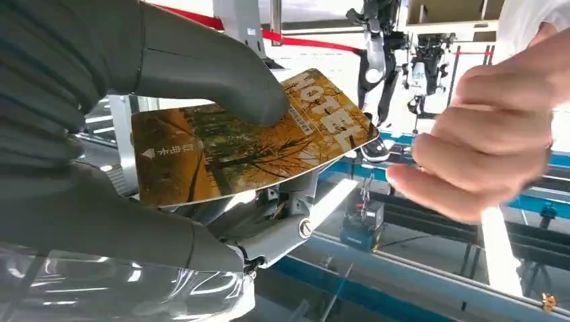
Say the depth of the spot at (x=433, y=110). 700cm
